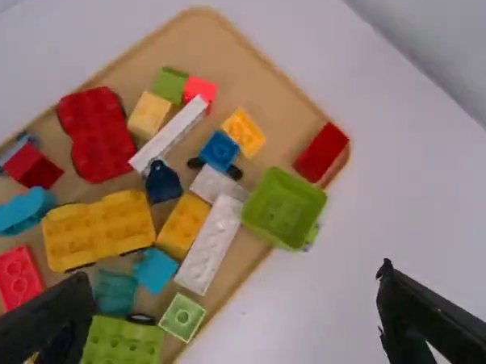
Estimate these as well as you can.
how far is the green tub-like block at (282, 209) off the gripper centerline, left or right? 4.7 cm right, more or less.
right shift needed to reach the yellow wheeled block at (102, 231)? No.
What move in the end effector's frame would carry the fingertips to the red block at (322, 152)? The hand-frame displacement from the fingertips to the red block at (322, 152) is 9.6 cm right, 5.9 cm down and 25.2 cm forward.
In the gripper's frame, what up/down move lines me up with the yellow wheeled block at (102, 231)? Move the gripper 10.3 cm down.
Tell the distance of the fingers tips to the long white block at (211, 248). 21.6 cm in a straight line.
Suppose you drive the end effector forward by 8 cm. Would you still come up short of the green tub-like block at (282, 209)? Yes.
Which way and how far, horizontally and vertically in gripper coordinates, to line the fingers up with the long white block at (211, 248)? It's 2.3 cm left and 12.7 cm down in the gripper's frame.
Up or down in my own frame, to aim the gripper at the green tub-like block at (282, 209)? It's down.
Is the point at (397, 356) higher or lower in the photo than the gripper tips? In the photo, the point at (397, 356) appears lower than the gripper tips.
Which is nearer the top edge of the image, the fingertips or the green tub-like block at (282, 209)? The green tub-like block at (282, 209) is nearer the top of the image than the fingertips.
